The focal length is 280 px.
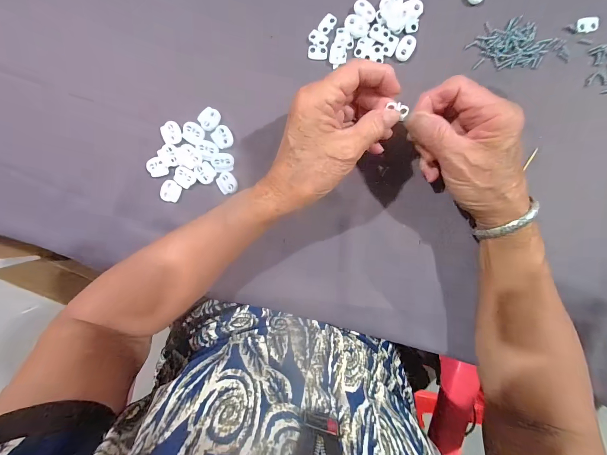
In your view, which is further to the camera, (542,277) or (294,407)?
(542,277)

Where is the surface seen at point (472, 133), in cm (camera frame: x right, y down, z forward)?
(13.2, -7.3, 22.0)

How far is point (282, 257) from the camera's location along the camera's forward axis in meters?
0.305

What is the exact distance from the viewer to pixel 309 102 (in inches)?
7.82

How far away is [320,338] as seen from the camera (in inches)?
10.64

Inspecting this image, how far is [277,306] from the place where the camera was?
317 millimetres

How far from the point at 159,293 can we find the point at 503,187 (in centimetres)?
29.3

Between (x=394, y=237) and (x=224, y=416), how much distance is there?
0.213 metres

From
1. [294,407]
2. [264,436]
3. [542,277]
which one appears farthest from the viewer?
[542,277]

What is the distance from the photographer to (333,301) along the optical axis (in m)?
0.310

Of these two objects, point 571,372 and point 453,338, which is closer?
point 571,372

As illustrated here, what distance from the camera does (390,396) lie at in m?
0.254

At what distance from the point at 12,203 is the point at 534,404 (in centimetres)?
113.1

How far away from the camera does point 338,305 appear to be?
1.018 feet

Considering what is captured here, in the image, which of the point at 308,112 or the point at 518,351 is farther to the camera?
the point at 518,351

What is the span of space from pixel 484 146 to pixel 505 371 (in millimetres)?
206

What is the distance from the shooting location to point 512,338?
0.253 meters

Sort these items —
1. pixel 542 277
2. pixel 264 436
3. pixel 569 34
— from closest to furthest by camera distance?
pixel 264 436
pixel 542 277
pixel 569 34

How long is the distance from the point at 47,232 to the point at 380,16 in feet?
3.637

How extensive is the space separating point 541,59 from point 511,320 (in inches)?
9.77

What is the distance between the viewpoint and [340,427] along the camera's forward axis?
0.202 meters

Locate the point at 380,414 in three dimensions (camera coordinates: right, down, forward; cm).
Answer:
(6.2, 15.0, 22.7)

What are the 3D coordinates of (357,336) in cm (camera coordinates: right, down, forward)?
(6.1, 12.2, 31.8)
